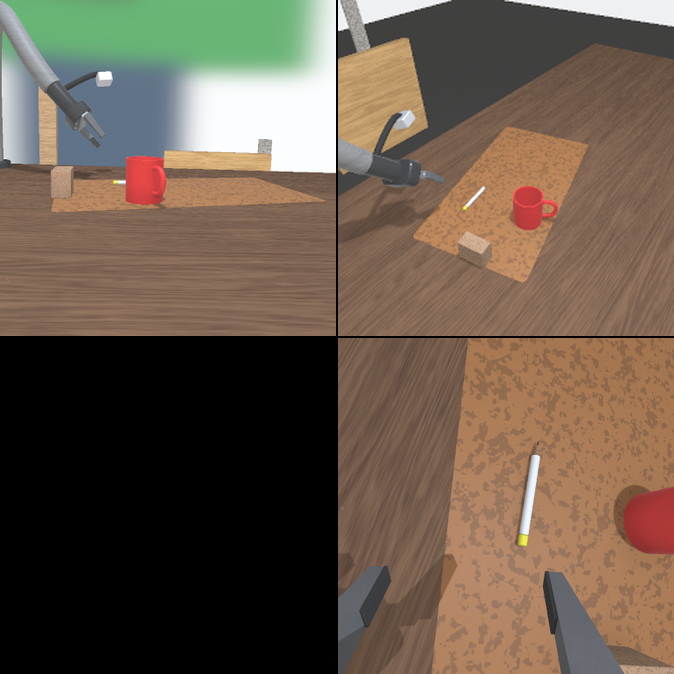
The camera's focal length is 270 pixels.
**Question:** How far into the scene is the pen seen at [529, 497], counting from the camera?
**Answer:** about 0.265 m

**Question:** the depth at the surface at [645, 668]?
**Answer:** about 0.231 m

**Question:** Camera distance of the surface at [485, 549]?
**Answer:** about 0.250 m

